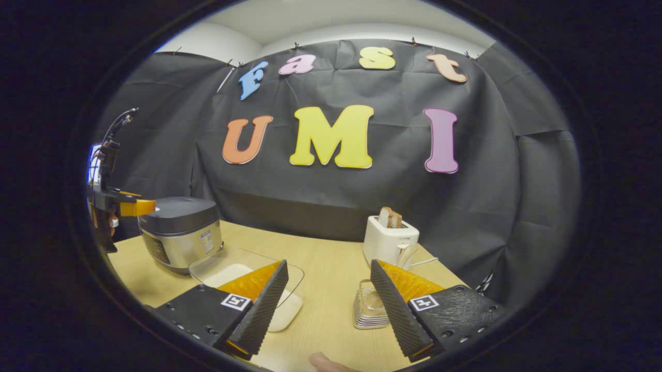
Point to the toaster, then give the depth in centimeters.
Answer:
[389, 243], 39.9 centimeters

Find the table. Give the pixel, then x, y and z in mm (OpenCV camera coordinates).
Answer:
(326,263), at (-3, 216, 497)

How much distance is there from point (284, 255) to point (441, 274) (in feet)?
1.67

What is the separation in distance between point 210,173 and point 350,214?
2.693 feet

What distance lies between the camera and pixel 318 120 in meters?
0.65

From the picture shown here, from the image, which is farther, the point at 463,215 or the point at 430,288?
the point at 463,215

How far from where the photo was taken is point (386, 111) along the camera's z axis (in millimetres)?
572

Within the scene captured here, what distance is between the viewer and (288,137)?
2.280 ft

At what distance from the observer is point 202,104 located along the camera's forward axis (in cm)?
76.9

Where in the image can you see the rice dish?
[242,269]

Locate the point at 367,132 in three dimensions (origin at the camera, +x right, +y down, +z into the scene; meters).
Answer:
(0.158, -0.305, 0.596)

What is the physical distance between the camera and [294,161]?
0.69 m

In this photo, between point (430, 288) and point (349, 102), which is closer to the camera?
point (430, 288)

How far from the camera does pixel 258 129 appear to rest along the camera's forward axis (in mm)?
734

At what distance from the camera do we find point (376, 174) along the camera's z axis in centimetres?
60.2

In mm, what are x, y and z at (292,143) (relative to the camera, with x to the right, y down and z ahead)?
(-147, -287, 691)

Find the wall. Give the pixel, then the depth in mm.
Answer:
(362, 196), 630 mm

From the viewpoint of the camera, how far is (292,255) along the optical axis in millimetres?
540

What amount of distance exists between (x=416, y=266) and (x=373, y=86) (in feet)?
2.76

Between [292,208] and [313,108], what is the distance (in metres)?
0.51

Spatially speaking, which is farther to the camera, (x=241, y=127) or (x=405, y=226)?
(x=241, y=127)
